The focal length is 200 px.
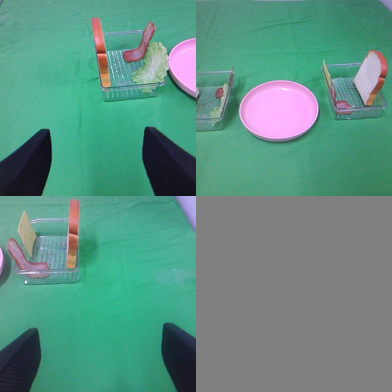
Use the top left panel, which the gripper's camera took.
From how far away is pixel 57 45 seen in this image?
1.870 feet

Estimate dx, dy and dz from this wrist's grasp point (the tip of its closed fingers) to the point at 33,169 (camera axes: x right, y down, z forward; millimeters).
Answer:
(-27, 5, -31)

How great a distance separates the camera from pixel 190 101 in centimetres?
44.0

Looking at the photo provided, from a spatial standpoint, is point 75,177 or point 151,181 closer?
point 151,181

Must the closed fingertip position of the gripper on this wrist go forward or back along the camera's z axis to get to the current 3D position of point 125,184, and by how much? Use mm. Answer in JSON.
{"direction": "forward", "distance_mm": 218}

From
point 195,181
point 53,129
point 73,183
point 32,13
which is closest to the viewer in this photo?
point 195,181

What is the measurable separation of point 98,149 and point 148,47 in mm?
277

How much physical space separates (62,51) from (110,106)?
227 millimetres

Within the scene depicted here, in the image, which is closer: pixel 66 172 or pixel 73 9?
pixel 66 172

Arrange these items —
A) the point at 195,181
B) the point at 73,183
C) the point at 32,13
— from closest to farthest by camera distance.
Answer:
the point at 195,181
the point at 73,183
the point at 32,13

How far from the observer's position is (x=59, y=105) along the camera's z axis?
1.444 feet

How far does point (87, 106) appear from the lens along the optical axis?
436mm

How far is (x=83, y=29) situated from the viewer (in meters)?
0.619

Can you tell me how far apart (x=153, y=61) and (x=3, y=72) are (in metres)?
0.369

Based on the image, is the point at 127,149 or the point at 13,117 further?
the point at 13,117

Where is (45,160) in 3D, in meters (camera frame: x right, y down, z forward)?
(-0.028, 0.033, 0.108)

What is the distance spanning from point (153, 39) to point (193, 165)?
1.803 feet

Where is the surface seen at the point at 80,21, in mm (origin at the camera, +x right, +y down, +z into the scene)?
(-57, -251, 649)

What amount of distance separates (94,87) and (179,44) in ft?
0.813

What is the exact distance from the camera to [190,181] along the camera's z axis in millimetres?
68

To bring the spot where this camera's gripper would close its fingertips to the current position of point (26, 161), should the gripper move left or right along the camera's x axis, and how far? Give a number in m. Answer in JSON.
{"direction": "left", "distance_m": 0.028}

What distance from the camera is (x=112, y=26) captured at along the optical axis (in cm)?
62.5

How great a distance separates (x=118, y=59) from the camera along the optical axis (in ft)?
1.735

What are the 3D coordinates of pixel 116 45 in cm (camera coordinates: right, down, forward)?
(5.1, -14.4, 54.4)

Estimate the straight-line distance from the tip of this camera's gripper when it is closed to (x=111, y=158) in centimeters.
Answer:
25.8

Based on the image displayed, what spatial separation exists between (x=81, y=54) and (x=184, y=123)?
308 millimetres

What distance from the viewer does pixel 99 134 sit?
395 mm
